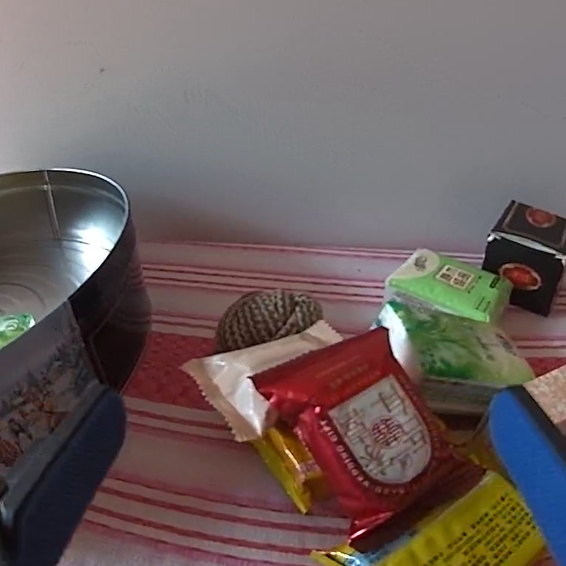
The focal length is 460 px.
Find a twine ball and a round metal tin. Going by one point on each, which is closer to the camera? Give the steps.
Twine ball: pixel (272, 316), depth ≈ 22.4 cm
Round metal tin: pixel (25, 408), depth ≈ 15.2 cm
Depths: 15.2 < 22.4
Closer: round metal tin
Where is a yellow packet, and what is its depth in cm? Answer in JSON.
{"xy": [445, 563], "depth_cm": 12.5}
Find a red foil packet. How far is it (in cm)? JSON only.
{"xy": [379, 430], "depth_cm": 14.9}
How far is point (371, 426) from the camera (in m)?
0.149
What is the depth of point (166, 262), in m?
0.325
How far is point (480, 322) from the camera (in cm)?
22.3
